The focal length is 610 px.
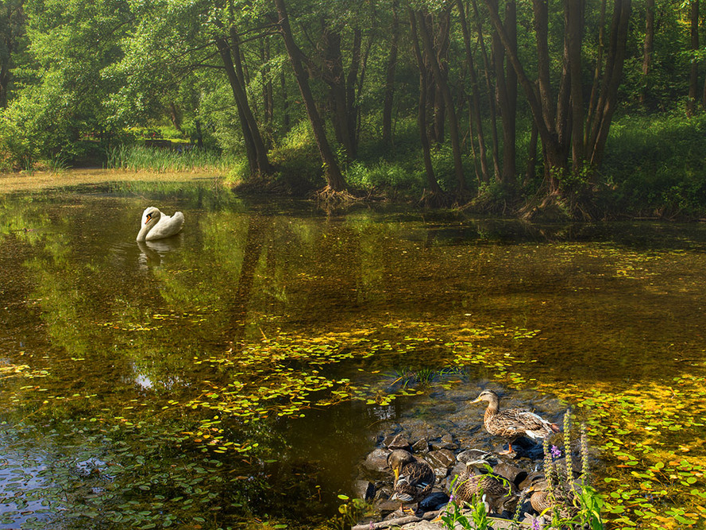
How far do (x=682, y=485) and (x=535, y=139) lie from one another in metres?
13.1

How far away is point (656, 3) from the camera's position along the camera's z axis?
68.7 feet

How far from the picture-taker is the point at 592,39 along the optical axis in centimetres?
2212

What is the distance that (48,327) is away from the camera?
714cm

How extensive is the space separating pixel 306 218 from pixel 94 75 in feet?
53.6

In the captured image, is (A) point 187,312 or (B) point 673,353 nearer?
(B) point 673,353

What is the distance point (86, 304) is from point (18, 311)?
81 centimetres

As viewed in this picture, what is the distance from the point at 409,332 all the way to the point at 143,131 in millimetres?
46573

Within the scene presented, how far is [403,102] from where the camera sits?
26378 millimetres

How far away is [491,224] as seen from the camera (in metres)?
15.1

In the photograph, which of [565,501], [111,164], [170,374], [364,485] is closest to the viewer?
[565,501]

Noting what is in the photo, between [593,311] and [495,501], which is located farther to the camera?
[593,311]

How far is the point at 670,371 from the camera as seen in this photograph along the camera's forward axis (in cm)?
580

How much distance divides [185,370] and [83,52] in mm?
26529

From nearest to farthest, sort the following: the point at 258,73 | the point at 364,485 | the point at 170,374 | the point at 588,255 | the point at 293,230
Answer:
1. the point at 364,485
2. the point at 170,374
3. the point at 588,255
4. the point at 293,230
5. the point at 258,73

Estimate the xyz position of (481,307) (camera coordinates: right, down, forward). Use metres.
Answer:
(1.68, 0.56, 8.02)

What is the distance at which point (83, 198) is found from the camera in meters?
20.7

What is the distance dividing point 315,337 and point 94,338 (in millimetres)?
2490

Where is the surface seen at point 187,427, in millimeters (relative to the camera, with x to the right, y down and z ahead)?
(-1299, 1273, 4764)

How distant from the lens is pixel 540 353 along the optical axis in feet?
20.9

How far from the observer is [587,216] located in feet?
48.3

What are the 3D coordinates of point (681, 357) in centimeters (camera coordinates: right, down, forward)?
(327, 93, 614)

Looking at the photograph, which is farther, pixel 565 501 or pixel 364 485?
pixel 364 485
